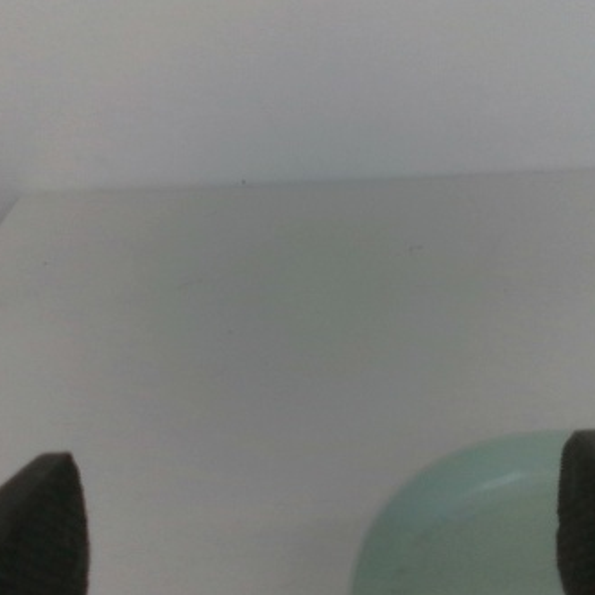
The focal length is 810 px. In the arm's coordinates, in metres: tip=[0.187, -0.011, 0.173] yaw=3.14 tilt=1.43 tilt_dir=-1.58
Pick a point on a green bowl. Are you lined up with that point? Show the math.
Green bowl: at (500, 534)
Spot straight below the gripper: below the picture
Offset right in the picture ≈ 0.075 m
Offset up in the picture ≈ 0.141 m
Picture right, in the arm's axes = (cos(yaw), sin(yaw)) = (cos(3.14), sin(3.14)) = (-1.000, 0.002)
Picture up, in the arm's axes = (-sin(yaw), cos(yaw)) = (-0.002, -1.000)
Move = offset right × picture right + offset up × picture up = 0.075 × (-1.000, 0.002) + 0.141 × (-0.002, -1.000) = (-0.075, -0.141) m
Target = tip + move = (0.187, -0.011) + (-0.075, -0.141) = (0.112, -0.152) m
Length of the move = √((-0.075)² + (-0.141)²) = 0.160 m
Lined up (within 0.02 m)? 0.160 ≥ 0.02, so no
